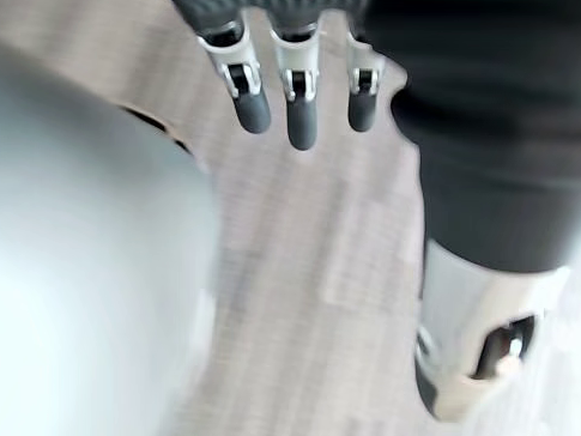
For this image, determine the depth of the point at (x=435, y=283).
Options: 8.0 cm | 4.6 cm | 13.8 cm
=> 8.0 cm
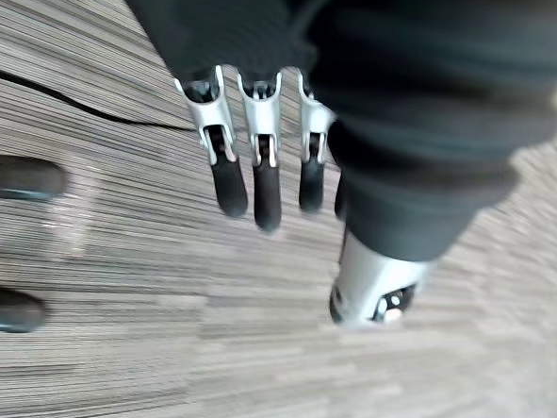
For this image, determine the depth of the point at (x=15, y=190).
Options: 91.1 cm | 170.0 cm | 26.2 cm | 48.9 cm
=> 48.9 cm
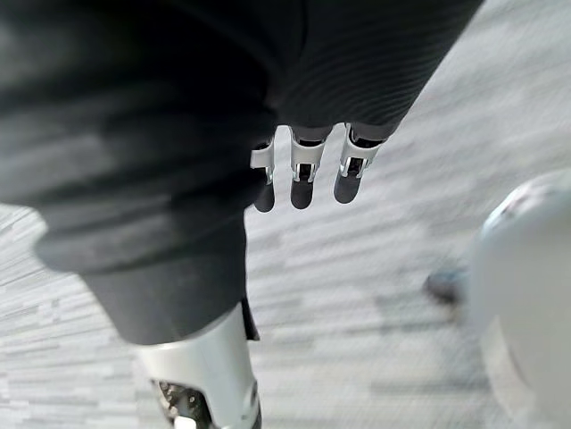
For this image, determine the depth of the point at (x=348, y=152).
Options: 7.0 cm | 14.7 cm | 1.6 cm | 3.4 cm
=> 14.7 cm
